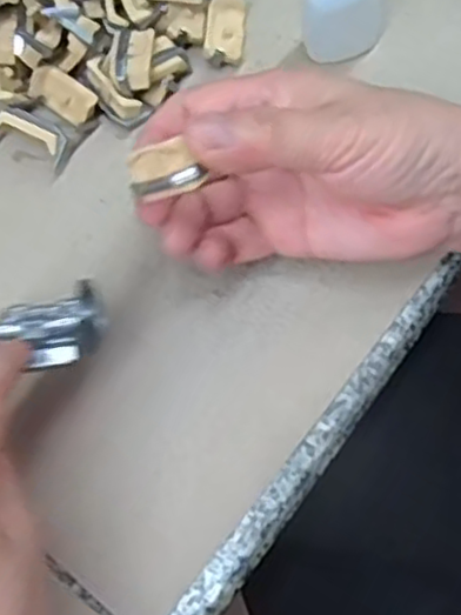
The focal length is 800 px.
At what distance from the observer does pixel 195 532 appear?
0.324m

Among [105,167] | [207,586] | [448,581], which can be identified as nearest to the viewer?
[207,586]

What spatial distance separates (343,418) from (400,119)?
0.125 metres

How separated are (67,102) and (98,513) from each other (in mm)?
176

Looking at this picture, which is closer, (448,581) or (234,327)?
(234,327)

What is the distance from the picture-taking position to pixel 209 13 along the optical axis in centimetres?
36.5

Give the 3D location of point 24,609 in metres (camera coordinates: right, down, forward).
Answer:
(-0.060, 0.089, 0.254)

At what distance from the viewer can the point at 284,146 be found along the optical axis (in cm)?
25.1

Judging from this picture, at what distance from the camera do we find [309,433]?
0.326 metres

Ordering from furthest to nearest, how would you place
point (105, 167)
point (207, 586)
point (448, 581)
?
point (448, 581) → point (105, 167) → point (207, 586)

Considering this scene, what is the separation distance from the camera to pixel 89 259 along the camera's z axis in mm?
354

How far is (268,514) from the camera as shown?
323 mm

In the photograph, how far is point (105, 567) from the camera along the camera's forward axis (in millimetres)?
325

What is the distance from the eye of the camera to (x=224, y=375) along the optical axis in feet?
1.095

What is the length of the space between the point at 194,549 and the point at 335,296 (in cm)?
11.5

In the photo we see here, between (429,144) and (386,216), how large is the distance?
34mm

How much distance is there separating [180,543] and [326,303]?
0.364 ft

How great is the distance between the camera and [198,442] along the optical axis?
12.98 inches

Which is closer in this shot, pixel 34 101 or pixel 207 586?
pixel 207 586

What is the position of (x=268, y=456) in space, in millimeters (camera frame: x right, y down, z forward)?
(16, 59, 326)

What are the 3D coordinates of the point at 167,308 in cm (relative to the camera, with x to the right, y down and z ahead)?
(-2.6, 0.0, 34.1)

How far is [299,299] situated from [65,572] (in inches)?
5.51
